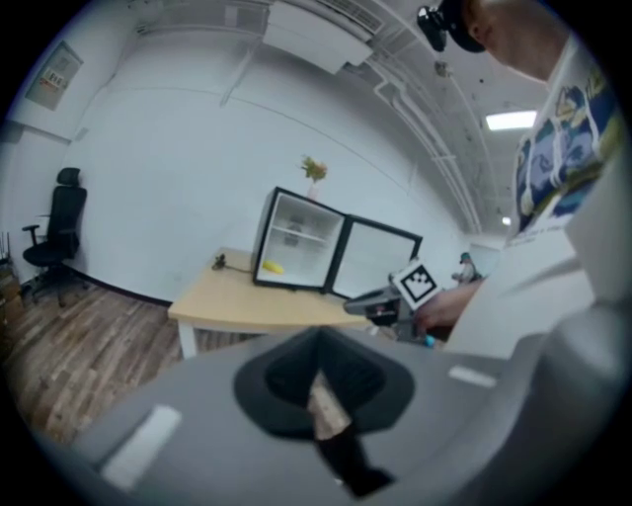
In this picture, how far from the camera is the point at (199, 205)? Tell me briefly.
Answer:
Depth: 106.0 centimeters.
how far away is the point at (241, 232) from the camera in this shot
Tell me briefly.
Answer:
Around 125.4 centimeters.
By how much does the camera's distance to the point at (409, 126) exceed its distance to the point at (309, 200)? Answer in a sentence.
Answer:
The point at (409, 126) sits 69.9 centimeters further back.
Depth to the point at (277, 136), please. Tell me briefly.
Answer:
Estimated at 119.1 centimeters.
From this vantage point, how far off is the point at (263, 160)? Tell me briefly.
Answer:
Depth: 119.5 centimeters.
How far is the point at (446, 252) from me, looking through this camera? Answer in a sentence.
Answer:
That's 315.5 centimeters.
